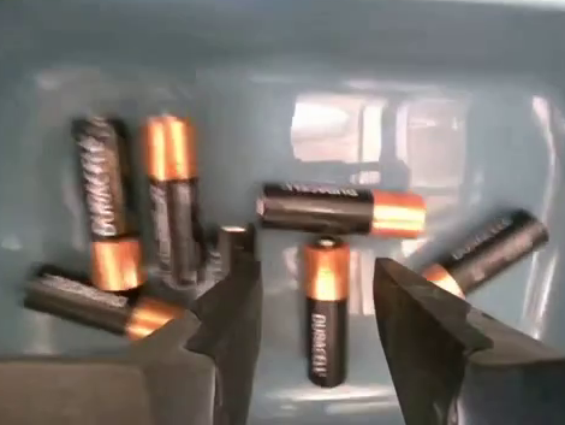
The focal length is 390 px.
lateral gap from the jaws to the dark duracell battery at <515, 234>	Right by 7 cm
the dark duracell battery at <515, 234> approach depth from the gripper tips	2 cm
